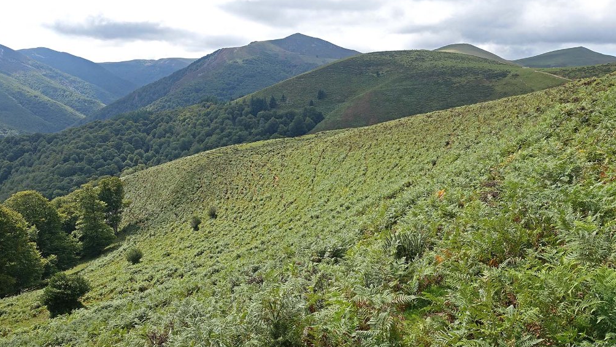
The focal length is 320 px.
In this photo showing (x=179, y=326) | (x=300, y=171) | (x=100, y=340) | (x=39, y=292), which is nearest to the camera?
(x=179, y=326)

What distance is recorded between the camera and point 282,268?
1324 cm

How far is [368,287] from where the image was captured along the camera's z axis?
7.11 m

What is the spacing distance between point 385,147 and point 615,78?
17.8m

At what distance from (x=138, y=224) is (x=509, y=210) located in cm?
5333

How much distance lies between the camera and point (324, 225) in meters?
20.4

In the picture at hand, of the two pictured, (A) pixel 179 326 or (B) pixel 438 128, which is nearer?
(A) pixel 179 326

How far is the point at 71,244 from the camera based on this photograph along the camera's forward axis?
4569cm

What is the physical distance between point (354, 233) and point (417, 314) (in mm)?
8487

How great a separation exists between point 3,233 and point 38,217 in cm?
1693

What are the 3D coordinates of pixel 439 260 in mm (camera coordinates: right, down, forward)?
(3103, 2062, 7487)

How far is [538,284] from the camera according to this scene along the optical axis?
177 inches

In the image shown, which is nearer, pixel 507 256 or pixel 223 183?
pixel 507 256

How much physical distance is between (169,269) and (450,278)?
81.1 feet

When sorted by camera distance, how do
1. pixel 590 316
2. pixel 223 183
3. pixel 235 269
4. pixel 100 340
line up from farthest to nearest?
pixel 223 183, pixel 235 269, pixel 100 340, pixel 590 316

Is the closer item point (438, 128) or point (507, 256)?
point (507, 256)

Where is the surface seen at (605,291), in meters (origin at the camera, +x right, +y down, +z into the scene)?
(3.54, 1.41, 3.80)

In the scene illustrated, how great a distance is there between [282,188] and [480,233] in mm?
31800

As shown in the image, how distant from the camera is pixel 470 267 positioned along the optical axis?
6.59 metres

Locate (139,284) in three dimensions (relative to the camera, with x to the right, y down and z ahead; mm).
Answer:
(-12759, 8387, 23742)

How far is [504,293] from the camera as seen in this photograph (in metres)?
5.24

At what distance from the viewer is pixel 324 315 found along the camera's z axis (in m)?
6.01

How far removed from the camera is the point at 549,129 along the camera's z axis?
607 inches
